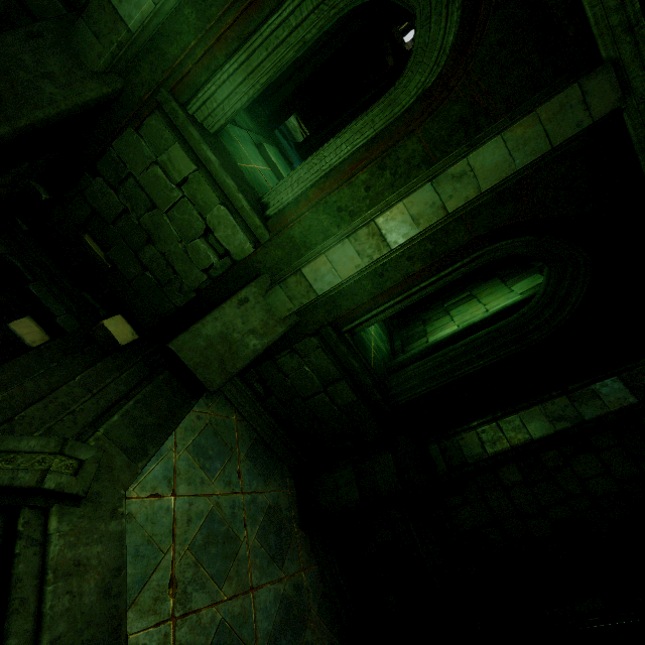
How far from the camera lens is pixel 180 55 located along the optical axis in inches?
161

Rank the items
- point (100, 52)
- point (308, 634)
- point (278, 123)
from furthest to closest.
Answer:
point (278, 123) → point (308, 634) → point (100, 52)

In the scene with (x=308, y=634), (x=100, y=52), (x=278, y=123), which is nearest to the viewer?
(x=100, y=52)

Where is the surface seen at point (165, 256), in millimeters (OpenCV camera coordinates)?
(-2521, -1062, 5188)

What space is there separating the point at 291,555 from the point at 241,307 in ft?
13.4

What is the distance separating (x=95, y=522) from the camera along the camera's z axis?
10.8ft

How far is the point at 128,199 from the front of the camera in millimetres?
4977

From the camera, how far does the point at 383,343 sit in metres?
7.83

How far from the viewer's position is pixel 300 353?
5.66 m

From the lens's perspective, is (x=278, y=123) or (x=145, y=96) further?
(x=278, y=123)

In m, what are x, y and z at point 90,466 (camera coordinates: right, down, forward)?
(-2.41, 1.49, 3.35)

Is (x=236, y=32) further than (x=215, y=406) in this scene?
No

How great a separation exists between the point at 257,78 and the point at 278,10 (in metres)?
0.78

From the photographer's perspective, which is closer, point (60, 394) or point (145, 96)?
point (60, 394)

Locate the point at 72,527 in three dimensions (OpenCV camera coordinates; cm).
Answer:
(-242, 198, 312)

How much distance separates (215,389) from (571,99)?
5604 mm

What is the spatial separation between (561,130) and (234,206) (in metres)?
4.20

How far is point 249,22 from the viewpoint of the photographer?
3.99m

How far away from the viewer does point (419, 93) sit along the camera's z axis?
416 cm

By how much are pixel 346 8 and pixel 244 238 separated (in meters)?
3.27

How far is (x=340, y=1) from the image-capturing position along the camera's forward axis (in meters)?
4.12

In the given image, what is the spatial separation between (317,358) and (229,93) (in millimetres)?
4238

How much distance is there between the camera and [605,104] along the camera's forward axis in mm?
3514
